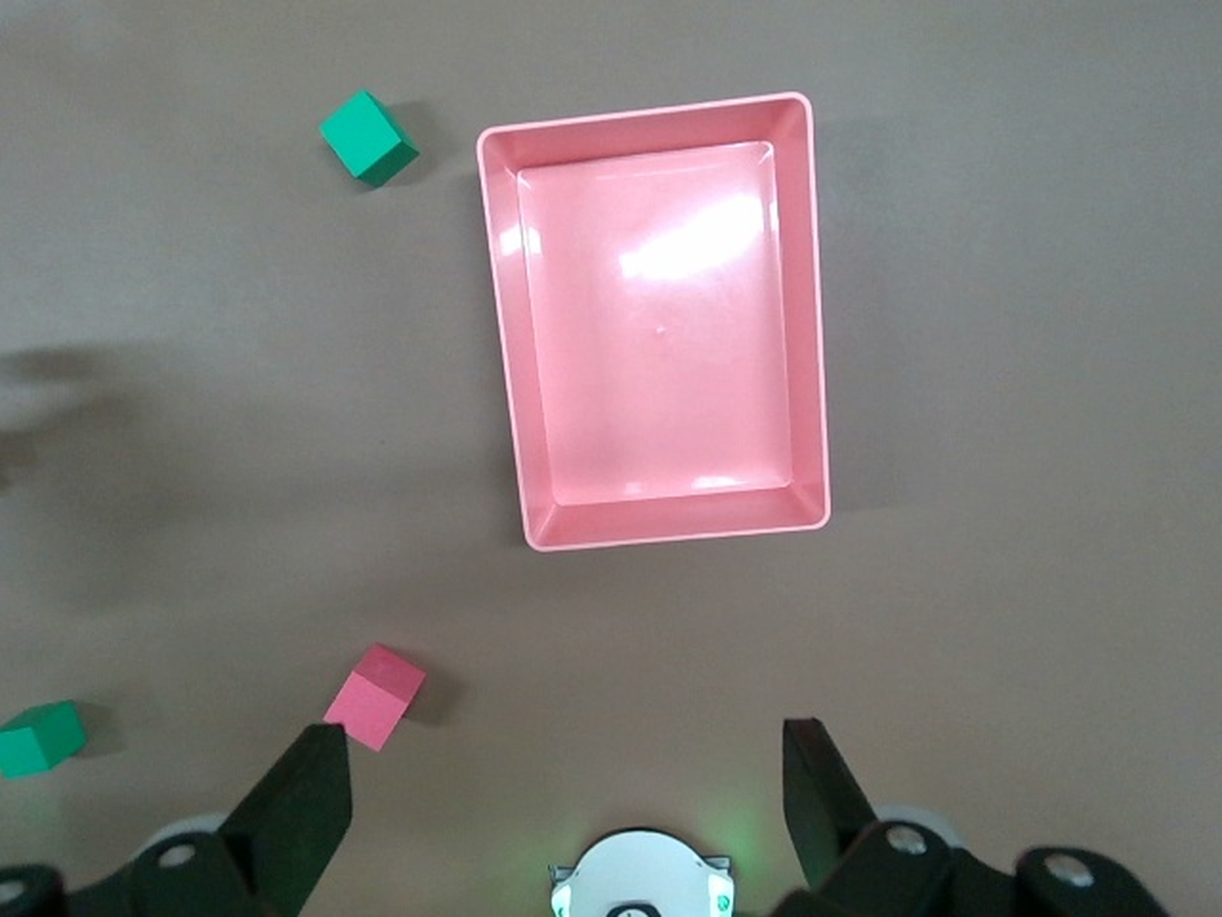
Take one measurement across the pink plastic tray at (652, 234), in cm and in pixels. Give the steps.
Physical span: about 32.7 cm
Edges: (642, 112), (690, 537)
Apparent span = sqrt((690 - 642)^2 + (537 - 112)^2) = 428 px
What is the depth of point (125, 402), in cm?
68.8
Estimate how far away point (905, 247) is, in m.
0.624
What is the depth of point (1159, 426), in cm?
64.4
